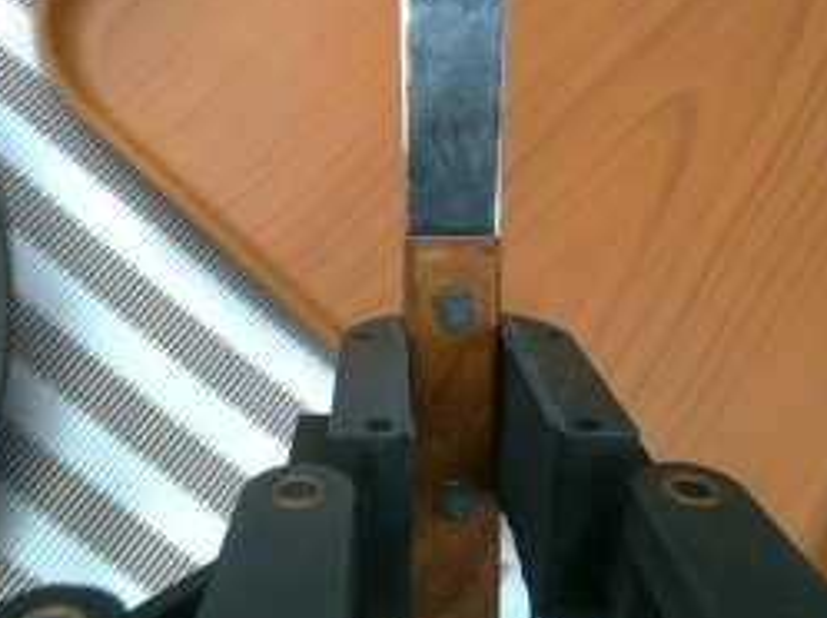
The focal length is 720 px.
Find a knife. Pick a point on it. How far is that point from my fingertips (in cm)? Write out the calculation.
Where the fingertips would meet: at (453, 373), depth ≈ 11.4 cm
Knife: at (453, 559), depth ≈ 9.5 cm
Ahead = object depth − fingertip depth = 9.5 − 11.4 = -1.9 cm
Right of the fingertips ≈ -0.2 cm
Down from the fingertips ≈ 2.3 cm
Distance = √(ahead² + right² + down²) = √((-1.9)² + (-0.2)² + 2.3²) = 3.0 cm
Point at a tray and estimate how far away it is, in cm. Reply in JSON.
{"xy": [795, 88], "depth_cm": 25.9}
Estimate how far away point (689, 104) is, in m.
0.244
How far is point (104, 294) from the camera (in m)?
0.180
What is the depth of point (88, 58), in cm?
18.9
